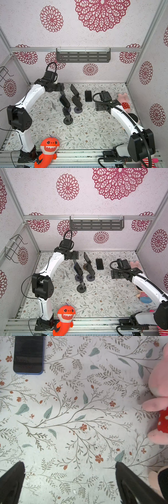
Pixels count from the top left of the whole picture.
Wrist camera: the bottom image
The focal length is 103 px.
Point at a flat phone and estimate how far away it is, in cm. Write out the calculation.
Position in the image: (28, 346)
Endpoints: (14, 346), (43, 347)
Span in pixels = sqrt((43 - 14)**2 + (347 - 346)**2) = 29 px
Actual span ~ 7.1 cm
Depth = focal length * actual span / span in pixels = 103 * 7.1 / 29 = 25.2 cm
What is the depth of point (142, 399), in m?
0.259
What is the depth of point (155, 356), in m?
0.275
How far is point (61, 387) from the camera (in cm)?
25.4
